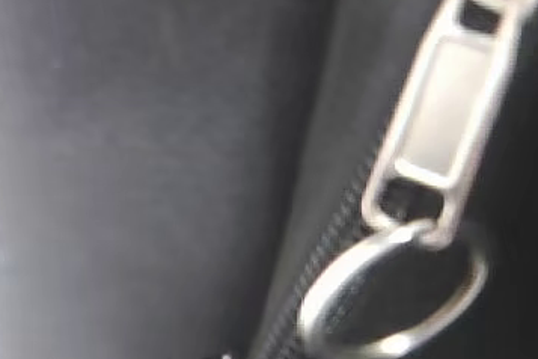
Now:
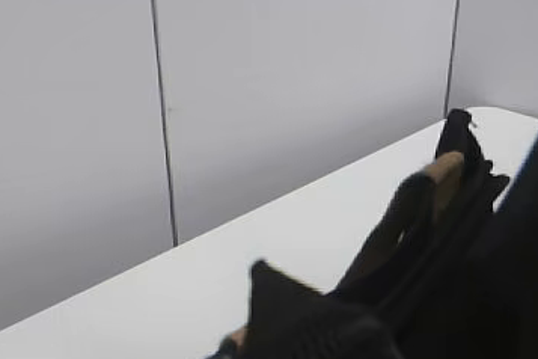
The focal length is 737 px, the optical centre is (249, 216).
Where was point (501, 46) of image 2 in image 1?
out of view
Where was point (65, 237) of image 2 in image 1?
out of view
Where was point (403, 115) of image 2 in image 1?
out of view
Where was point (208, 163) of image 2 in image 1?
out of view
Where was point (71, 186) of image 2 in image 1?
out of view
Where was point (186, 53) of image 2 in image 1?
out of view
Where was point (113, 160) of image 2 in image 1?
out of view
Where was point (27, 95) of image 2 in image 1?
out of view
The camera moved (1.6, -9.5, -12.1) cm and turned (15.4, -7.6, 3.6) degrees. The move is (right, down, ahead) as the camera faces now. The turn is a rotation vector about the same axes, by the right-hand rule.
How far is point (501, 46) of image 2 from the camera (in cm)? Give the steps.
Same point in image 1: out of view, so can't triangulate
Depth ≈ 85.0 cm
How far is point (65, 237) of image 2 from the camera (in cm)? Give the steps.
Same point in image 1: out of view, so can't triangulate
Depth ≈ 58.9 cm
